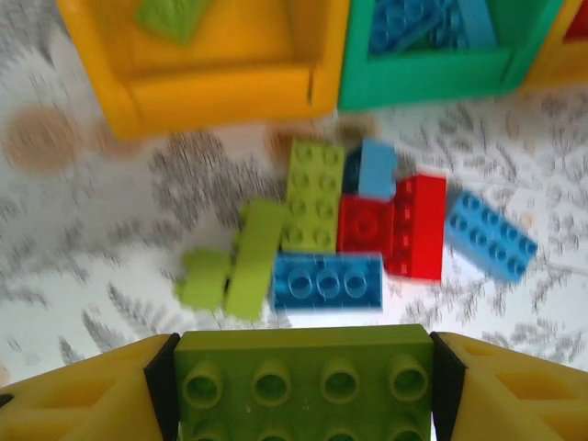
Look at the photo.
gripper aperture needed for the lime green lego seen at (315, 176)?
(1) 30 mm (2) 19 mm

1

Next: overall length of the lime green lego seen at (315, 176).
(1) 63 mm (2) 109 mm

1

Which object lies further away from the lens, the orange-yellow container seen at (163, 86) or the lime green lego seen at (315, 176)?
(1) the orange-yellow container (2) the lime green lego

2

How far away does the green container seen at (417, 73) sit from the point where this was shot?
(1) 201 mm (2) 352 mm

1

how far apart the lime brick seen at (175, 18) and the orange-yellow container seen at (163, 86)
(1) 64 mm (2) 128 mm

1

